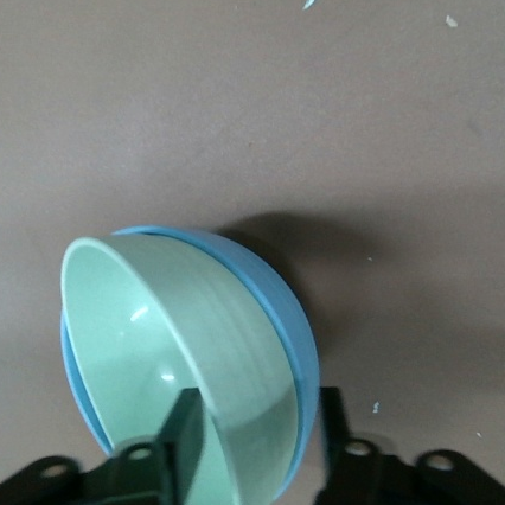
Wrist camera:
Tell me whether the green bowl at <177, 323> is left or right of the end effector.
left
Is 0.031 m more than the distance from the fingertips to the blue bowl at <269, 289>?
no
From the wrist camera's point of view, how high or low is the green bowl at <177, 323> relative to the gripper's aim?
up by 0.038 m
